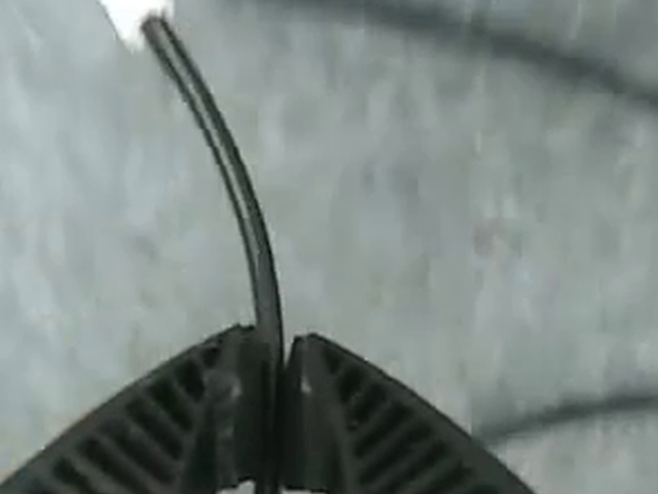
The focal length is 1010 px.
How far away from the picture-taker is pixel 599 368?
20.3 centimetres

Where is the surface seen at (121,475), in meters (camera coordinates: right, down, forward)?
(-0.021, 0.023, 0.102)

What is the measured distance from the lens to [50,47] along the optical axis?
0.176 metres

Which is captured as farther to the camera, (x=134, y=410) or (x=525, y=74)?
(x=525, y=74)

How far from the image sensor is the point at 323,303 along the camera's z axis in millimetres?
197

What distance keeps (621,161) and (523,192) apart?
0.019m

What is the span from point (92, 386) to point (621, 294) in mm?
106

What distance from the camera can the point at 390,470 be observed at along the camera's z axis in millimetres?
105

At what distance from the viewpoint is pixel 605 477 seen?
213mm

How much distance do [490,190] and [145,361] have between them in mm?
76

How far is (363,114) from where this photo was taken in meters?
0.182

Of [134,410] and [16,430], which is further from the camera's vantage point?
[16,430]

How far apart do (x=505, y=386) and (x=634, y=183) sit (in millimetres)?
48

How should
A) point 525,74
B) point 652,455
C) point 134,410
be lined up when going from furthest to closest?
point 652,455 → point 525,74 → point 134,410

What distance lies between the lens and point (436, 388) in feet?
0.669

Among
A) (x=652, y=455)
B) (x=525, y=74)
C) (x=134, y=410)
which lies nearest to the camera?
(x=134, y=410)

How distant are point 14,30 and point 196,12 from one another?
0.032m

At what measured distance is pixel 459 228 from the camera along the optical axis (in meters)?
0.191

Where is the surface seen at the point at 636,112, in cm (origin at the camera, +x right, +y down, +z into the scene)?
(5.6, -2.4, 18.3)

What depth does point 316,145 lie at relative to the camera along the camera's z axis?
0.184 meters

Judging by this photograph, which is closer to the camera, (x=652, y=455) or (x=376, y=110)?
(x=376, y=110)

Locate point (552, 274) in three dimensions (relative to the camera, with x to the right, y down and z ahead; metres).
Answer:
(0.043, 0.005, 0.195)
